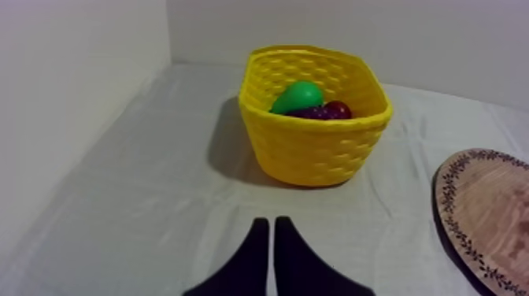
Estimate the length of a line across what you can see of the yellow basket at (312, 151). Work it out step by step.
Real span ≈ 16.8 cm
Edge pixels: (239, 102), (381, 131)
Apparent span = √((381 - 239)² + (131 - 102)²) = 145 px
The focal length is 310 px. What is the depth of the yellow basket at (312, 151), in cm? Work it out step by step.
Distance from the camera = focal length × real span / apparent span = 310 × 16.8 / 145 = 35.9 cm
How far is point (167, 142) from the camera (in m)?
0.48
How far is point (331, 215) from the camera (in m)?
0.36
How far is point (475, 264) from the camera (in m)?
0.27
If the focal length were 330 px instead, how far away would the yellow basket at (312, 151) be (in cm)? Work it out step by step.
Distance from the camera = focal length × real span / apparent span = 330 × 16.8 / 145 = 38.2 cm
